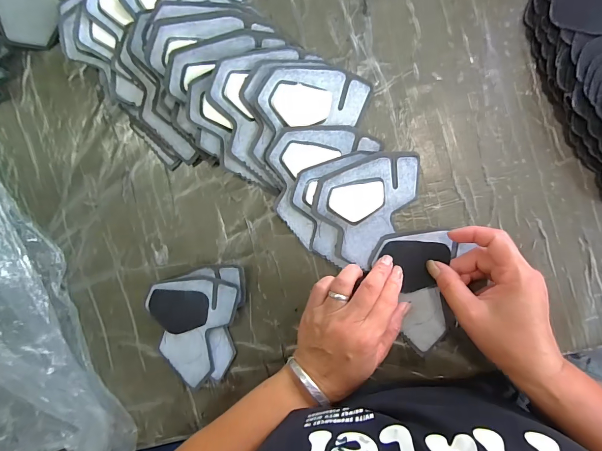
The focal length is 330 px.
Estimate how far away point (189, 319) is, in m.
0.351
